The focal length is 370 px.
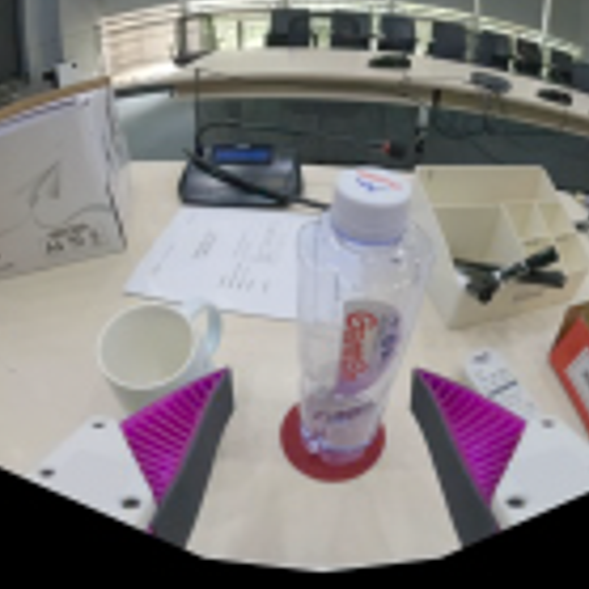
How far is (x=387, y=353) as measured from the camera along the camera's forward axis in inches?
6.95

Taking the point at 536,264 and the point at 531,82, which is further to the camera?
the point at 531,82

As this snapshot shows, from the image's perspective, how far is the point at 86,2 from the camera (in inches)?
115.33

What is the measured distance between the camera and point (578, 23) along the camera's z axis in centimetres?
334.0

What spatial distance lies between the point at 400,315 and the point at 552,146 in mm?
2778

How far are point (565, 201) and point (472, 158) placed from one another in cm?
196.0

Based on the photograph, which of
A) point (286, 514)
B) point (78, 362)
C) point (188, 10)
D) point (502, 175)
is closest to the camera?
point (286, 514)

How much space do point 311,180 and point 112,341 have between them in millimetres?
471

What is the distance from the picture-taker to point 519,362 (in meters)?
0.348

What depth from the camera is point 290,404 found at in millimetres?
332

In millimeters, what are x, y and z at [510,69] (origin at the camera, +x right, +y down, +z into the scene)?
(3140, -3167, 3958)

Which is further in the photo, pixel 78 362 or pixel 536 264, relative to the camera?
pixel 78 362

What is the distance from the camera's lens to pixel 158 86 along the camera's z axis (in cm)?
387.2

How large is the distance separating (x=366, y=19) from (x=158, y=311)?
191.64 inches

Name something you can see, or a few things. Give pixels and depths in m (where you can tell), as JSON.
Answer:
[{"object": "white cup", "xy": [150, 349], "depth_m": 0.307}, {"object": "white container", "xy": [506, 218], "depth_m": 0.398}, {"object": "round red coaster", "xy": [302, 459], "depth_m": 0.292}, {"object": "pale table", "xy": [61, 421], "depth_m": 0.300}, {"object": "clear plastic bottle", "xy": [362, 294]}, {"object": "white box", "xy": [27, 180], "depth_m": 0.364}]

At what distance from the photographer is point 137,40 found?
379.6cm

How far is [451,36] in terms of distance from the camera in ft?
11.550

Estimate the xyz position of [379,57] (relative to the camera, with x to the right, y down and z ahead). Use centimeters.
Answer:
(40.9, -116.5, 152.8)
